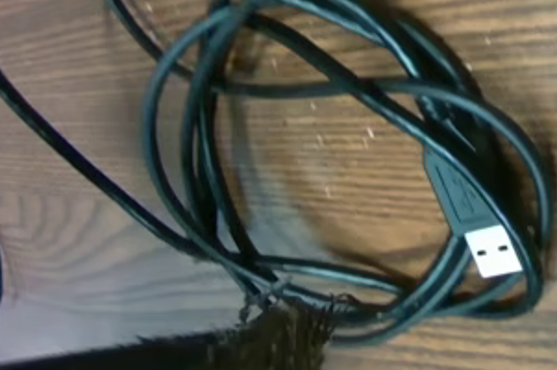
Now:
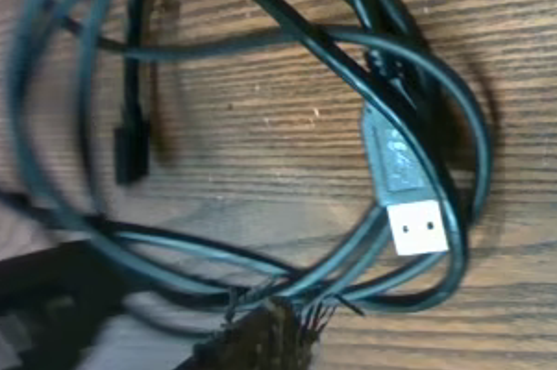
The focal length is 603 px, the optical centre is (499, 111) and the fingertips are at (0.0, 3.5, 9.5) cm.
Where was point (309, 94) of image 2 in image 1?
[362, 116]
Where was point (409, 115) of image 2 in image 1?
[465, 153]
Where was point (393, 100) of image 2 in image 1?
[447, 141]
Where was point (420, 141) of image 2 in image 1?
[477, 175]
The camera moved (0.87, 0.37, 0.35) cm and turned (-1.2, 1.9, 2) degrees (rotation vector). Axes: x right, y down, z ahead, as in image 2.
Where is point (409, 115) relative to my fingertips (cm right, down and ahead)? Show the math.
Match in image 1: (465, 153)
Lens distortion: small
With the camera's turn undone = (465, 153) rotated by (1.2, -1.9, -2) degrees = (446, 142)
Shift in x = 446 − 409 = 37 px
Pixels from centre = 446 − 499 = -53 px
Depth = (focal length × move right − pixels from centre × move ahead) ÷ shift = (603 × 0.87 − (-53) × 0.35) ÷ 37 = (524.61 − (-18.55)) ÷ 37 = 543.16 ÷ 37 = 14.7 cm
Right of the camera = (x − centre x) × depth ÷ focal length = (409 − 499) × 14.7 ÷ 603 = -2.2 cm
Down from the camera = (y − centre y) × depth ÷ focal length = (115 − 111) × 14.7 ÷ 603 = 0.1 cm
From the fingertips = (right, down, depth) − fingertips = (-2.2, 0.1, 14.7) − (0.0, 3.5, 9.5) = (-2.2, -3.4, 5.2) cm
If I closed now, would that point be between the fingertips? no
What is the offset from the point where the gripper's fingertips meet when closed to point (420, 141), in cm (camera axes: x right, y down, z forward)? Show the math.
Match in image 1: (477, 175)
Lens distortion: small
With the camera's turn undone = (477, 175) rotated by (1.2, -1.9, -2) degrees = (459, 163)
Shift in x = 459 − 420 = 39 px
Pixels from centre = 459 − 499 = -40 px
Depth = (focal length × move right − pixels from centre × move ahead) ÷ shift = (603 × 0.87 − (-40) × 0.35) ÷ 39 = (524.61 − (-14)) ÷ 39 = 538.61 ÷ 39 = 13.8 cm
Right of the camera = (x − centre x) × depth ÷ focal length = (420 − 499) × 13.8 ÷ 603 = -1.8 cm
Down from the camera = (y − centre y) × depth ÷ focal length = (141 − 111) × 13.8 ÷ 603 = 0.7 cm
From the fingertips = (right, down, depth) − fingertips = (-1.8, 0.7, 13.8) − (0.0, 3.5, 9.5) = (-1.8, -2.8, 4.3) cm
If I closed now, would that point be between the fingertips? no
